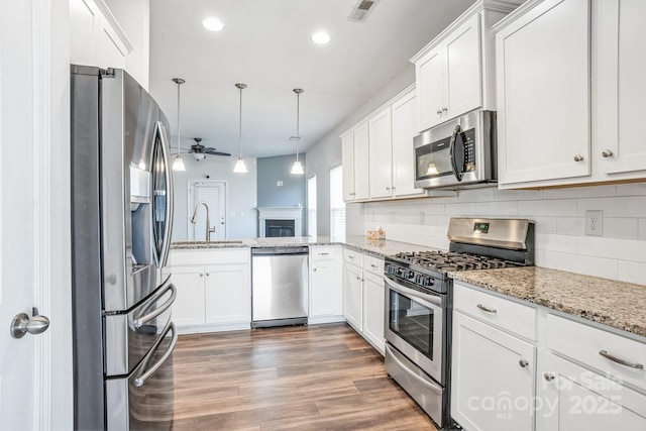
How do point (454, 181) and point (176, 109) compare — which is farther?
point (176, 109)

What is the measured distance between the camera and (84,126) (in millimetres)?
1242

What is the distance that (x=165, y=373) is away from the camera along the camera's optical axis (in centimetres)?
171

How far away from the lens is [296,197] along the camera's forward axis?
870 cm

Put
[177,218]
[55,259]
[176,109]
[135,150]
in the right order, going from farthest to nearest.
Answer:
[177,218]
[176,109]
[135,150]
[55,259]

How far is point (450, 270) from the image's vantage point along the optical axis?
1892 mm

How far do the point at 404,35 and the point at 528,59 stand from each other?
1409 millimetres

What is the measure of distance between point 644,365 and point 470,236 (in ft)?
4.95

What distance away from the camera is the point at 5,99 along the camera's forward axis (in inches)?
36.0

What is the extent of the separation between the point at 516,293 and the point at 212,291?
278 cm

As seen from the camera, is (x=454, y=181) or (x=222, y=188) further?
(x=222, y=188)

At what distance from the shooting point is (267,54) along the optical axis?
3217mm

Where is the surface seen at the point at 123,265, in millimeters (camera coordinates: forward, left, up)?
(1272, 742, -188)

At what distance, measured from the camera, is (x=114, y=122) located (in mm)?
1255

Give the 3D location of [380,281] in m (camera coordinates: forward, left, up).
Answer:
(2.82, -0.47, -0.54)

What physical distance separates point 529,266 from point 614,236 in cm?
45

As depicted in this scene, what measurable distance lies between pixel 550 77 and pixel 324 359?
2457 millimetres

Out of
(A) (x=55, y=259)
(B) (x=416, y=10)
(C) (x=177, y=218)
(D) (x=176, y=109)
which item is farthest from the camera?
(C) (x=177, y=218)

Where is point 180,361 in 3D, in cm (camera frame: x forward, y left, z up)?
(280, 117, -120)

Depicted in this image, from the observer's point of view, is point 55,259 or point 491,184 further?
point 491,184

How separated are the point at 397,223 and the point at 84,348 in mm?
3080

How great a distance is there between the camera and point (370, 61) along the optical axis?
336 cm

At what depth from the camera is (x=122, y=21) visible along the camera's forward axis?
2.30 meters
